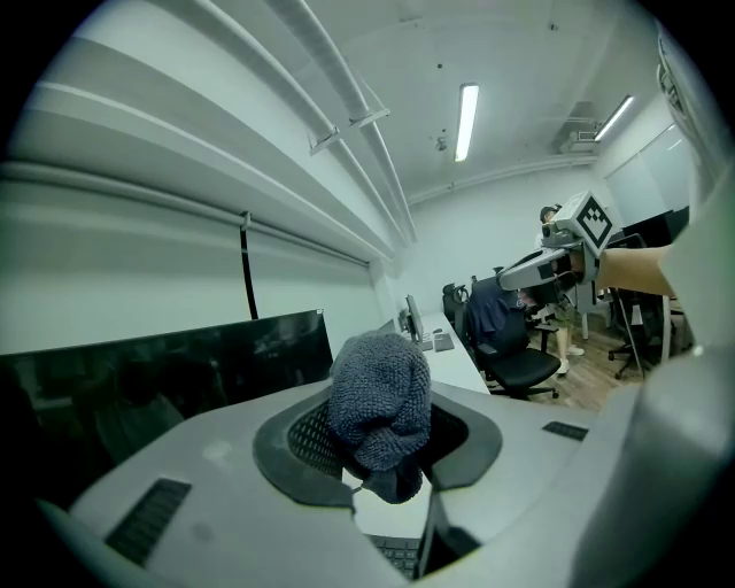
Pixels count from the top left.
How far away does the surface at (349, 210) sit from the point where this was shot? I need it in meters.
1.34

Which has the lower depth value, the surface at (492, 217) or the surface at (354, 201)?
surface at (354, 201)

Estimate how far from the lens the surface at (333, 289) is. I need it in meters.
1.37

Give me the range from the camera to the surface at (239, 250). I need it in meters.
0.69

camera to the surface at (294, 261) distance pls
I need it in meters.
1.04

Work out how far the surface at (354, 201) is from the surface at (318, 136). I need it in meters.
0.88

